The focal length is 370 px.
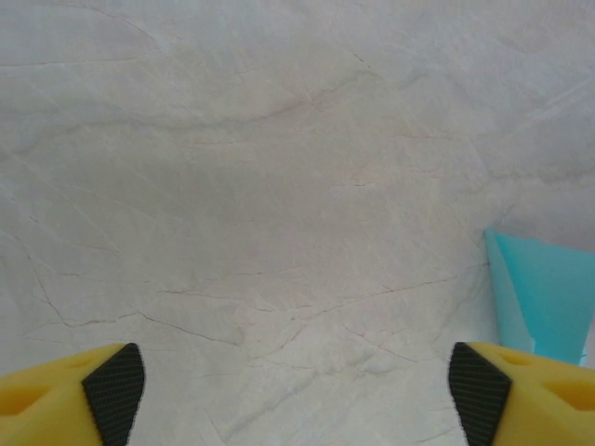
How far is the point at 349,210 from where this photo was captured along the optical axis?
0.868ft

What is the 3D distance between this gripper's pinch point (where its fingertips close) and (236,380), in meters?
0.135

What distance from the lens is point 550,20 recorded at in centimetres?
41.6

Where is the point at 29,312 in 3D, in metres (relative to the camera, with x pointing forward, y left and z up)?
(0.187, 0.136, -0.046)

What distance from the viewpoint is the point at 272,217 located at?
24.4 centimetres

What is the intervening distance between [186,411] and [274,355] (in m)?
0.057

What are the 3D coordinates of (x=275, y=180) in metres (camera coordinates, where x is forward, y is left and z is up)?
(0.252, 0.011, 0.030)

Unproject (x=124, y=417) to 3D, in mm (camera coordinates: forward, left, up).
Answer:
(84, 39, -45)

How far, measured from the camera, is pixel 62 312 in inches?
7.56

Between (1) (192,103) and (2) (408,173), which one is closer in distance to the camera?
(1) (192,103)

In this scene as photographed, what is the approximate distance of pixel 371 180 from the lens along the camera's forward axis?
0.278 m

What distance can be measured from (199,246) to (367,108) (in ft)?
0.573

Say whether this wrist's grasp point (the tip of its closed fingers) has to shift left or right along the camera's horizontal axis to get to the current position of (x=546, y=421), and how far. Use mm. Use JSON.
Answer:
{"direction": "right", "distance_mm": 41}

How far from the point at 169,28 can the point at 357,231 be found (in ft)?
0.645

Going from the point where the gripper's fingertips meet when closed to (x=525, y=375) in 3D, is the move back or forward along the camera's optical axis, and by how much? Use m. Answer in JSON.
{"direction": "back", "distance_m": 0.023}

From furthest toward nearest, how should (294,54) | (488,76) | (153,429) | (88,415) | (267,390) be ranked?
(488,76) > (294,54) > (267,390) > (153,429) > (88,415)

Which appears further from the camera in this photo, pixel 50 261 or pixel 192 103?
pixel 192 103

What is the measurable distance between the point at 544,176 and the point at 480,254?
12.3cm

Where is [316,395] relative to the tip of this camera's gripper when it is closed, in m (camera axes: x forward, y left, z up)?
(0.131, -0.014, -0.070)

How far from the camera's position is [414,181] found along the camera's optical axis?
291 mm

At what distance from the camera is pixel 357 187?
27.2 centimetres

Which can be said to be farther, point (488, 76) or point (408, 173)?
point (488, 76)

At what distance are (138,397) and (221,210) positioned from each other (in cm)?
15.2

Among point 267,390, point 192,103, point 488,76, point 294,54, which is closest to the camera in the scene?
point 267,390

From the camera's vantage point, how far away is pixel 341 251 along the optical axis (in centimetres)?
25.5

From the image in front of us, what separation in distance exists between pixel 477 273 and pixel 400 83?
6.76 inches

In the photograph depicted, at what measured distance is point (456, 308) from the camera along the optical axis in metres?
0.273
